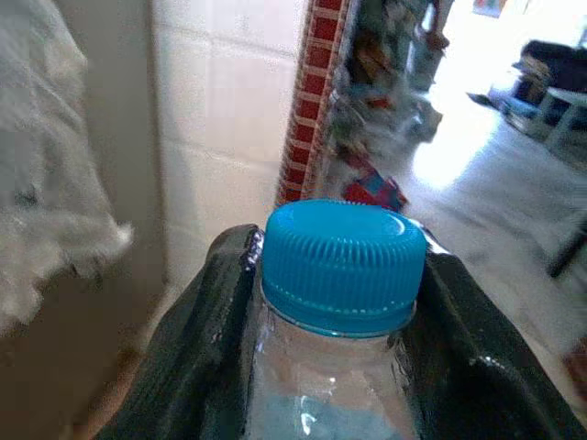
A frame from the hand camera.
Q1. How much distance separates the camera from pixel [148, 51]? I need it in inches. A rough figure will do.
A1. 28 in

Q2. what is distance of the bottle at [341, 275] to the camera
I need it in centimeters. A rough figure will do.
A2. 6 cm

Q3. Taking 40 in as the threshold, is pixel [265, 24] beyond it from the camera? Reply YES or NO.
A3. NO

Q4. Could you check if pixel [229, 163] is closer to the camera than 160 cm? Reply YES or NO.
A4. YES

